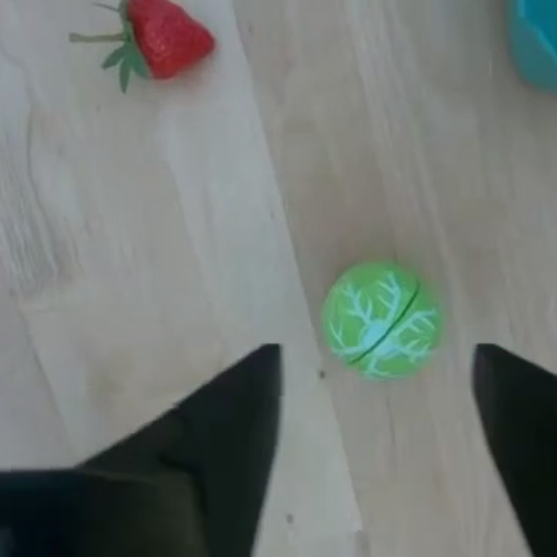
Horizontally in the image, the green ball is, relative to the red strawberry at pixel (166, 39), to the right.
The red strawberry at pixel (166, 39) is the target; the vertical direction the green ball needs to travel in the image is up.
